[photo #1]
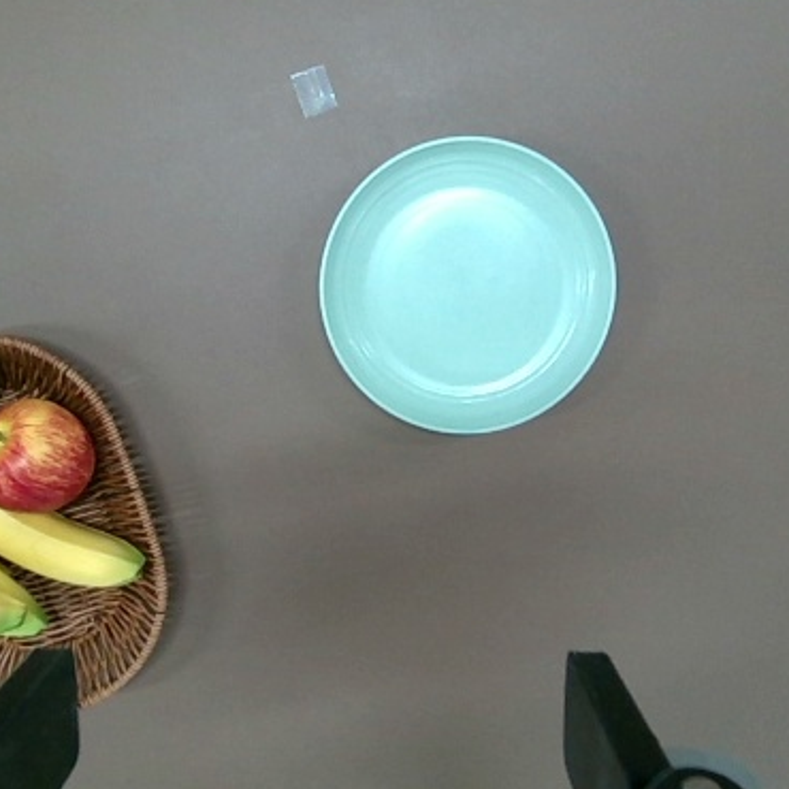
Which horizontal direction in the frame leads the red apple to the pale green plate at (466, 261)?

right

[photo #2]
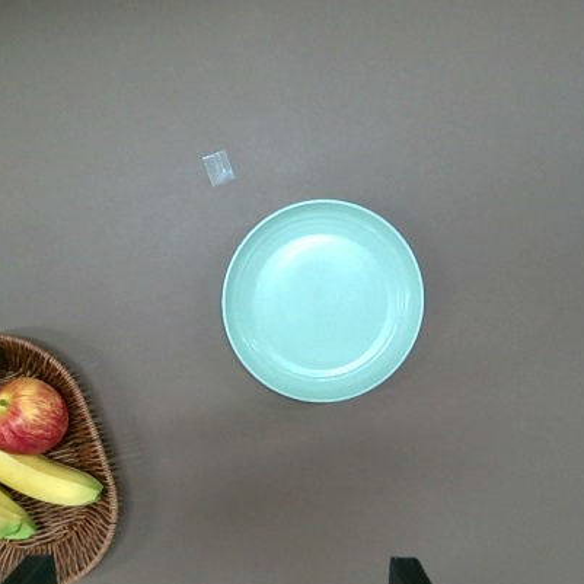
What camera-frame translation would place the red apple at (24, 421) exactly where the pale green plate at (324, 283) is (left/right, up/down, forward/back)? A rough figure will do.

28 cm to the right, 13 cm up, 5 cm forward

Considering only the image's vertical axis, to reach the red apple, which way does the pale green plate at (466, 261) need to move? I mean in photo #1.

down

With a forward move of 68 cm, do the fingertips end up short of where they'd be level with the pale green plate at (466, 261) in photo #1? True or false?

false

